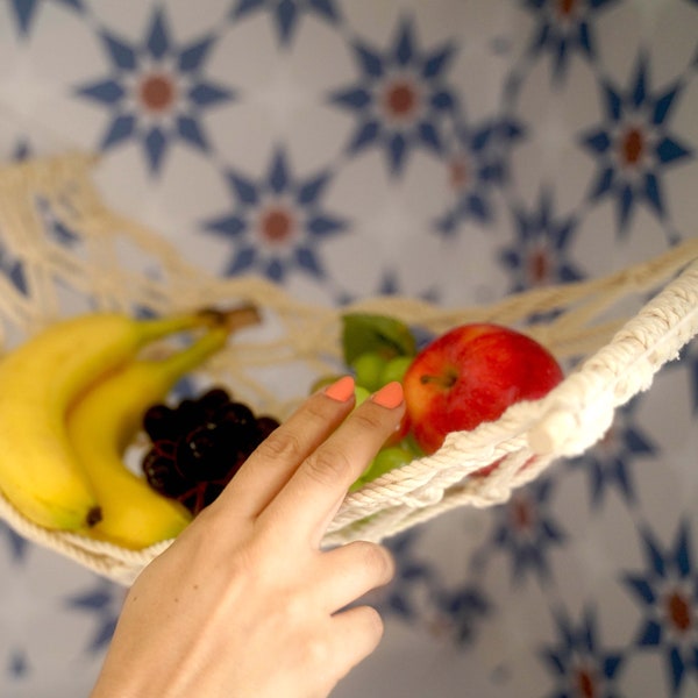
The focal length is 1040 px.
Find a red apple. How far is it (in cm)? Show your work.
Location: (474, 379)
Edges: (407, 408), (546, 349)
Apparent size = sqrt((546 - 407)^2 + (408 - 349)^2) = 151 px
Physical size: about 7.2 cm
Depth = focal length * physical size / apparent size = 1040 * 7.2 / 151 = 49.6 cm
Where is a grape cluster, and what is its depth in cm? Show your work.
Location: (200, 446)
Edges: (148, 482), (250, 410)
Apparent size = sqrt((250 - 148)^2 + (482 - 410)^2) = 125 px
Physical size: about 6.5 cm
Depth = focal length * physical size / apparent size = 1040 * 6.5 / 125 = 54.1 cm
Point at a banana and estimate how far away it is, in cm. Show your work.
Location: (118, 432)
Edges: (104, 539), (232, 311)
Apparent size = sqrt((232 - 104)^2 + (539 - 311)^2) = 261 px
Physical size: about 15.1 cm
Depth = focal length * physical size / apparent size = 1040 * 15.1 / 261 = 60.2 cm
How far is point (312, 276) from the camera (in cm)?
83.7
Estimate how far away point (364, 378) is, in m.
0.554
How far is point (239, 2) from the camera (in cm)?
75.4
